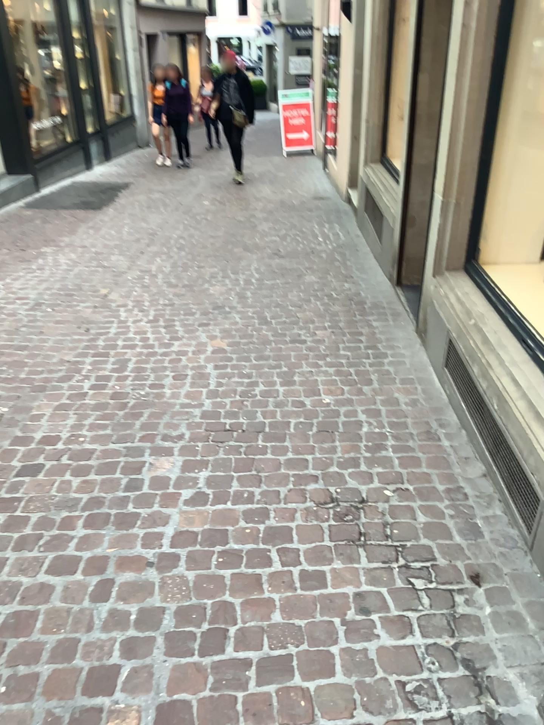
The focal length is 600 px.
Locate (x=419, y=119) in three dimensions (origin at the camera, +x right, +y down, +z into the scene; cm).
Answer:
(93, -148, 377)

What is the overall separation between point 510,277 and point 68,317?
2817mm

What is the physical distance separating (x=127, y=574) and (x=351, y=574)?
710 millimetres

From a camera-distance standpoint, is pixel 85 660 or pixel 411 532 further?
pixel 411 532

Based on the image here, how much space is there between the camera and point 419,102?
3.75 metres

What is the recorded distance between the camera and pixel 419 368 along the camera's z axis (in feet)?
10.5

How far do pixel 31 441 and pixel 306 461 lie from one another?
1232mm

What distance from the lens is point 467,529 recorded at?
205cm

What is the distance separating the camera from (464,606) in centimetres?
175

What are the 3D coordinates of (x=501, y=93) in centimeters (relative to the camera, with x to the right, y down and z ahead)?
(108, -122, 282)

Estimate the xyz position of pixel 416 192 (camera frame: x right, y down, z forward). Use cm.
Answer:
(95, -106, 394)

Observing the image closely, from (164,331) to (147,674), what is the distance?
247cm

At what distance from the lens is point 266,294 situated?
441cm

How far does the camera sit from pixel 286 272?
4.89 meters

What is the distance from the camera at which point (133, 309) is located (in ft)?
13.9

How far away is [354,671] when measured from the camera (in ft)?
5.16

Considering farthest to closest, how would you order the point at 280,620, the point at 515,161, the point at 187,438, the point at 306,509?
the point at 515,161
the point at 187,438
the point at 306,509
the point at 280,620

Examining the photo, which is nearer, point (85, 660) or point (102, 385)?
point (85, 660)

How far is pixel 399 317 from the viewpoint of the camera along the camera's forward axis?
3891 mm

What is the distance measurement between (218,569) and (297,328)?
81.4 inches

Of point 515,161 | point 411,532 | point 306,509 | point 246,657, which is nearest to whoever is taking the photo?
point 246,657

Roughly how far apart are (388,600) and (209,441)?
1109mm

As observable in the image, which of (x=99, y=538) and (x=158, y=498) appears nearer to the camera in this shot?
(x=99, y=538)
